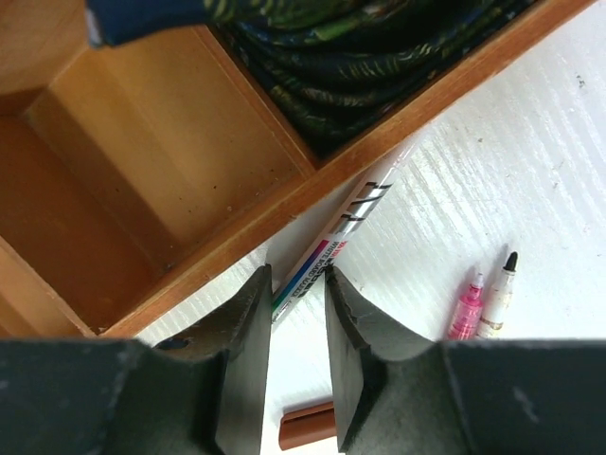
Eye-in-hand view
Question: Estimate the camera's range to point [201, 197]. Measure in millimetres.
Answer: around 145 mm

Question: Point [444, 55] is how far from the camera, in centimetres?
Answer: around 8.8 cm

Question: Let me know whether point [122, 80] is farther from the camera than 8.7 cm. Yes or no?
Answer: yes

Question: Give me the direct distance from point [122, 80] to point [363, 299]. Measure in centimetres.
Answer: around 11.5 cm

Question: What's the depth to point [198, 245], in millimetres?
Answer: around 150 mm

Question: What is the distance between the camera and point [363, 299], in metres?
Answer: around 0.106 m

